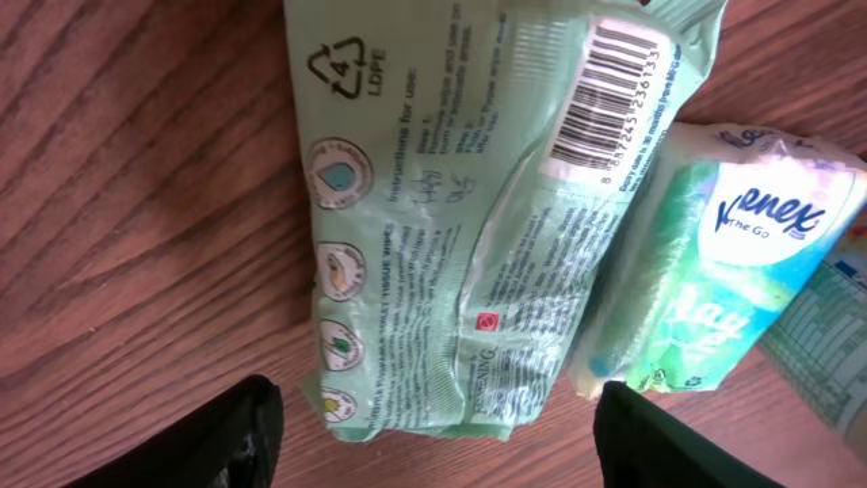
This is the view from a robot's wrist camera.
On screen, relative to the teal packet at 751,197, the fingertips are lower.
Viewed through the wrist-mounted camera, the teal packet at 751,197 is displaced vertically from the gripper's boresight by 1.6 inches up.
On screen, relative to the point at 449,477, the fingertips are higher.
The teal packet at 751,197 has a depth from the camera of 3.6 inches.
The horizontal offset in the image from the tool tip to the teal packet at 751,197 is 2.6 inches to the right.
